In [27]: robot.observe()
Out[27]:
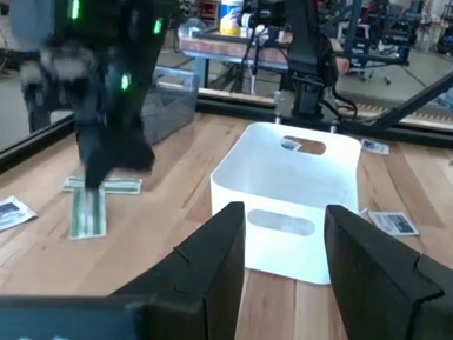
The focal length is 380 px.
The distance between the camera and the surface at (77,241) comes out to 0.378 meters.
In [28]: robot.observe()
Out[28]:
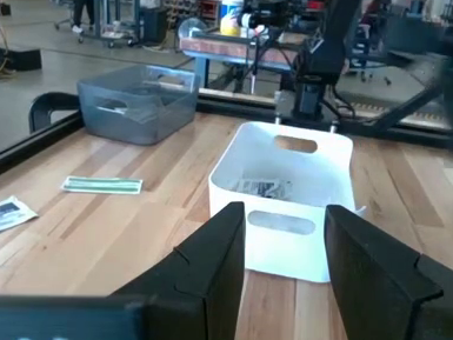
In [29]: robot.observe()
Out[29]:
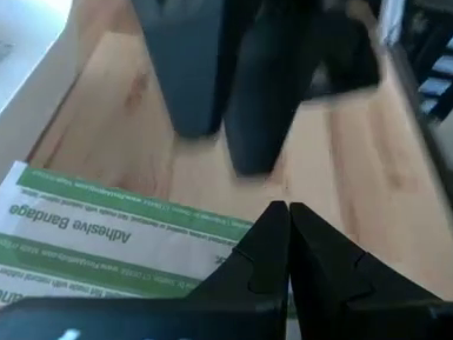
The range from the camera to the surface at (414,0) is 0.515 meters.
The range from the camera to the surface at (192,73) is 0.100 meters.
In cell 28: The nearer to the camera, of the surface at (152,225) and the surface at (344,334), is the surface at (344,334).
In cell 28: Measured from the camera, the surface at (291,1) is 1.785 meters away.
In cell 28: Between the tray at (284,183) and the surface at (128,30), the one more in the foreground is the tray at (284,183).
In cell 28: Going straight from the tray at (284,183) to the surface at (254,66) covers 1.375 meters.
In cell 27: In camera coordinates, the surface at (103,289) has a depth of 0.325 meters.
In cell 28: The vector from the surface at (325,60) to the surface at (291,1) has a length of 1.287 meters.
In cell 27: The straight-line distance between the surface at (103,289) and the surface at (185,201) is 0.156 meters.
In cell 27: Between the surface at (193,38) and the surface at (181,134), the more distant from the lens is the surface at (193,38).
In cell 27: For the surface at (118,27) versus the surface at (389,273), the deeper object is the surface at (118,27).
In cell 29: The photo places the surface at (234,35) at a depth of 0.105 meters.
